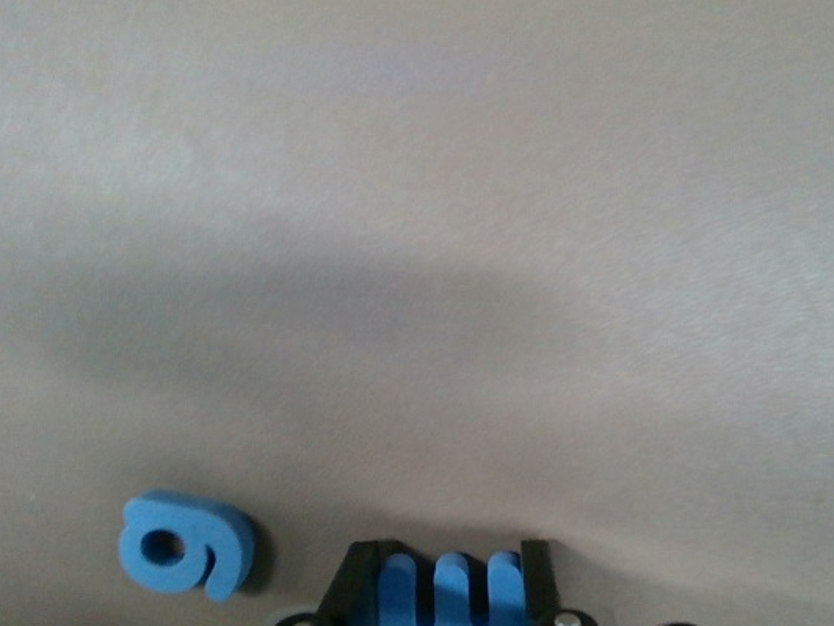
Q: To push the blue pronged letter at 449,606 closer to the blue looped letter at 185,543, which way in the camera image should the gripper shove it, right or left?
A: Left.
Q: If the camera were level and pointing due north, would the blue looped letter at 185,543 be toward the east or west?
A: West.
